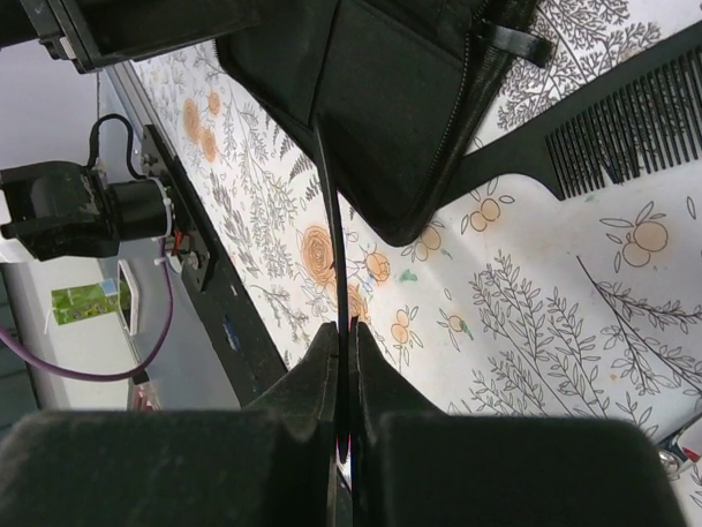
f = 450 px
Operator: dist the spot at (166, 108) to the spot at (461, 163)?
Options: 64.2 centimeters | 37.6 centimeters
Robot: 37.6 centimeters
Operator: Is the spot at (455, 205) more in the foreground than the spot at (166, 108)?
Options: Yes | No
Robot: Yes
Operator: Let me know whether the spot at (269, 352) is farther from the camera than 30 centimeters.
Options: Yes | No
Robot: Yes
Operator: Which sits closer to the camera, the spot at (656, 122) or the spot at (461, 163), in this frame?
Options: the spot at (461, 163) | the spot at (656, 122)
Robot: the spot at (656, 122)
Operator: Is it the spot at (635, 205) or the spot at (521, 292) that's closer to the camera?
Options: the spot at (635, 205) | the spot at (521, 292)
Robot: the spot at (635, 205)
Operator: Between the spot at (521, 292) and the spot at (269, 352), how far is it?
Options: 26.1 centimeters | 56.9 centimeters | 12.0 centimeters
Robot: 26.1 centimeters
